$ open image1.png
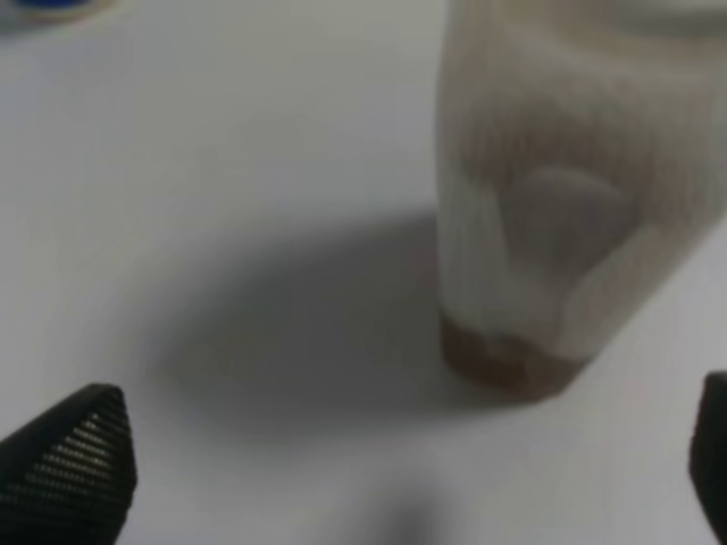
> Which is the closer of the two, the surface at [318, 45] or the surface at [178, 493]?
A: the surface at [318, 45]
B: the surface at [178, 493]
B
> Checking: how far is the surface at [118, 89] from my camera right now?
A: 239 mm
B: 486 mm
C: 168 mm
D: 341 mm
A
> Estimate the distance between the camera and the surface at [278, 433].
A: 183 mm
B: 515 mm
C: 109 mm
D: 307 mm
A
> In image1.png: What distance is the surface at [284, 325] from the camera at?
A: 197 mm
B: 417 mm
A
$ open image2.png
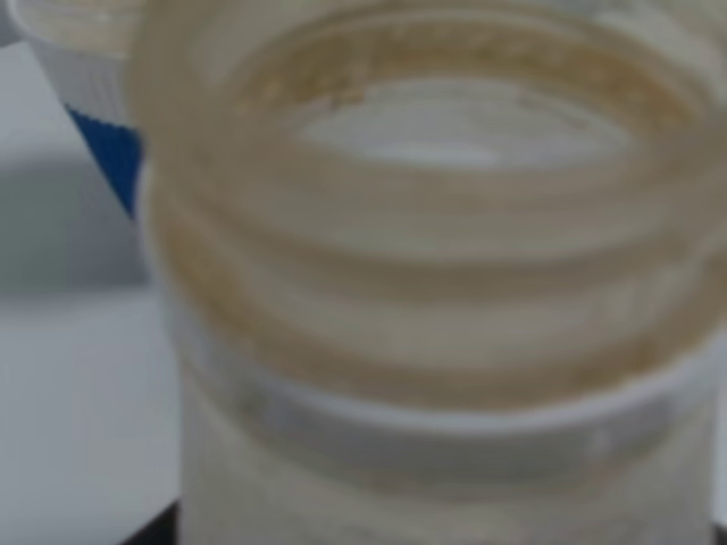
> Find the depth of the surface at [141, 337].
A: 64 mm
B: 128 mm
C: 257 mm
C
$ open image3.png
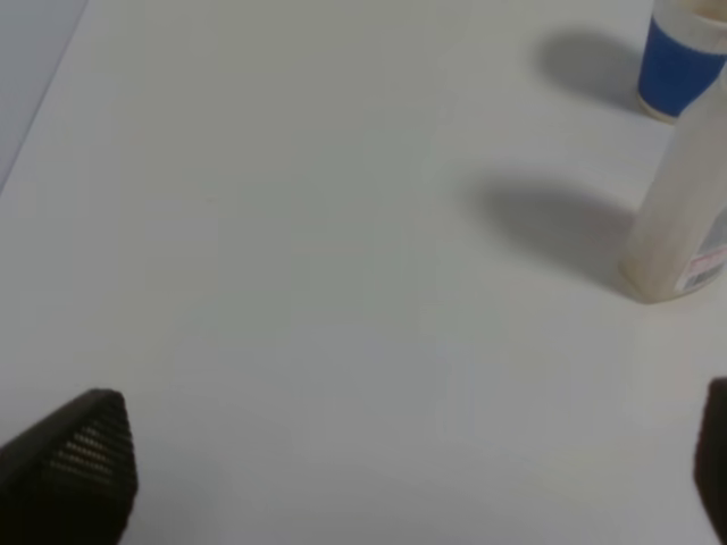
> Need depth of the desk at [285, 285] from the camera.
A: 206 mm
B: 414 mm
B
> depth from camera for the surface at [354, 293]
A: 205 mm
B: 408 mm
B
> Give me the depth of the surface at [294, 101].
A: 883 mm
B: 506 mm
B
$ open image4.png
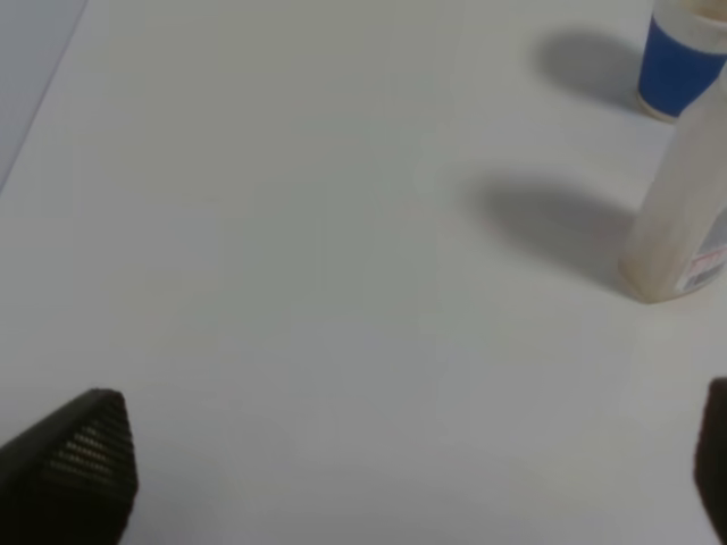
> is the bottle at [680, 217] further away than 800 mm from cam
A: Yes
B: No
B
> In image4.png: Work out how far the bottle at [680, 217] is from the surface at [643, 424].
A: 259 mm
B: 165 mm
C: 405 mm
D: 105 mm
D
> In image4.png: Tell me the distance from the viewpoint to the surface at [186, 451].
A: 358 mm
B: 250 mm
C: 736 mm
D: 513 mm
A
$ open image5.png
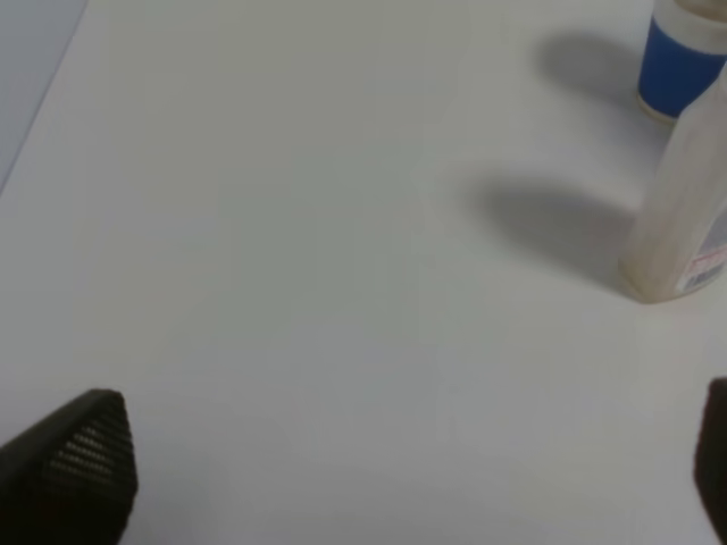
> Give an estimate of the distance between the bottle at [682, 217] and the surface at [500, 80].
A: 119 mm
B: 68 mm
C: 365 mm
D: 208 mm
D
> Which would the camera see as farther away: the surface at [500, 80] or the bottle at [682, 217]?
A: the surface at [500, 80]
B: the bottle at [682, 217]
A
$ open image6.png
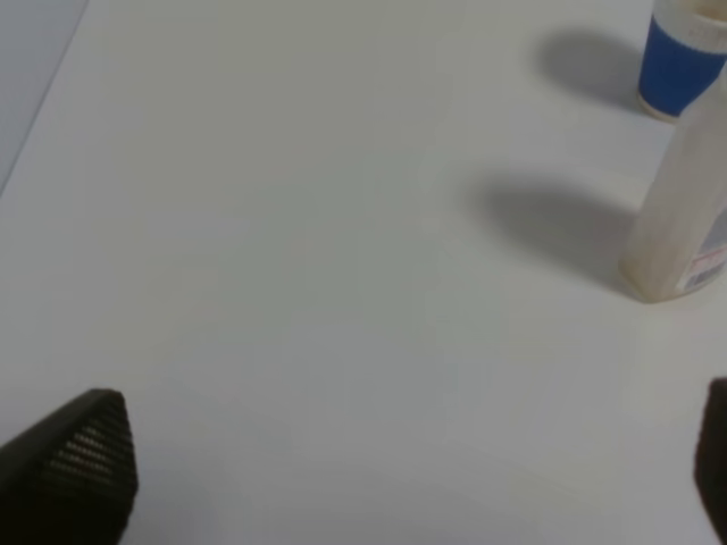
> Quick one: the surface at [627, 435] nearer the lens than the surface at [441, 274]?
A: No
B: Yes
B
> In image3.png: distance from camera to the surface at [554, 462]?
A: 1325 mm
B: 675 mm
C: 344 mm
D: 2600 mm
C
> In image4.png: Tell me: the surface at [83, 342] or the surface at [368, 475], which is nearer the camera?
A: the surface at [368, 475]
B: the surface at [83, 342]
A
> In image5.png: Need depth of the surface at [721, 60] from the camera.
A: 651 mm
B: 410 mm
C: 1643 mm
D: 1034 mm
B
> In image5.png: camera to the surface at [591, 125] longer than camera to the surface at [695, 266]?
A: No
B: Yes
B
